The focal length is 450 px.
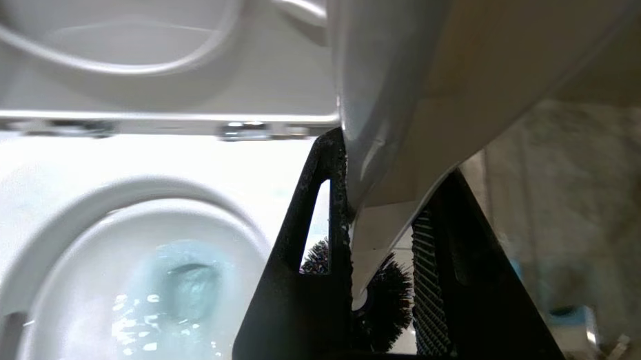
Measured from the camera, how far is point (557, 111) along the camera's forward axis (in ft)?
3.267

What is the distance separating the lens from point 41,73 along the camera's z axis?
410 mm

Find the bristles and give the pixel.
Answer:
(387, 311)

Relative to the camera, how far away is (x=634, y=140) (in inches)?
38.30

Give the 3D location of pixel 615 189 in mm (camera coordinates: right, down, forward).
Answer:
(635, 21, 927)

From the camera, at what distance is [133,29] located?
0.377m

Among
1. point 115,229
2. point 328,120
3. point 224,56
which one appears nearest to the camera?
point 224,56

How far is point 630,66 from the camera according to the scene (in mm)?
862

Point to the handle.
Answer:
(401, 91)

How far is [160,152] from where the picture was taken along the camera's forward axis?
19.48 inches

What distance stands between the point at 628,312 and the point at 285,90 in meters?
0.817

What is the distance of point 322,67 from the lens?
1.316 ft

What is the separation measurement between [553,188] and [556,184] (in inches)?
0.52

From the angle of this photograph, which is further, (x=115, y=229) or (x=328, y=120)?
(x=115, y=229)

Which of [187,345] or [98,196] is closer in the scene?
[98,196]

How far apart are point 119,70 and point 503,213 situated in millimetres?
758

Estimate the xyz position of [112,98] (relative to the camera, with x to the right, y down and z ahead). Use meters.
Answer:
(-0.207, -0.081, 0.443)

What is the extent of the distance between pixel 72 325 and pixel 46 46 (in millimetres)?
332

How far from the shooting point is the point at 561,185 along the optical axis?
925 millimetres
